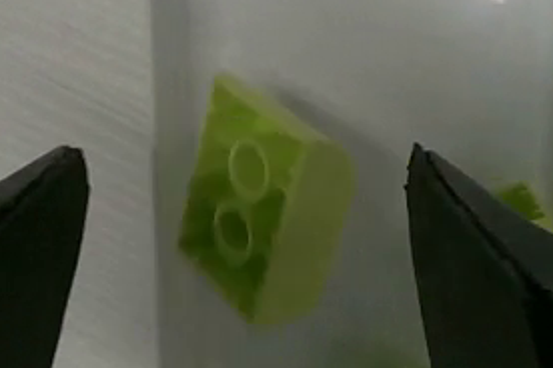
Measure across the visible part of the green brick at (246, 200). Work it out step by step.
Actual size ~ 3.8 cm
Opposite edges: (188, 186), (342, 224)
Apparent size = sqrt((342 - 188)**2 + (224 - 186)**2) = 159 px
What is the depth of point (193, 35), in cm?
21.7
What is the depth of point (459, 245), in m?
0.109
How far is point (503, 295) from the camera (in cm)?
8.8
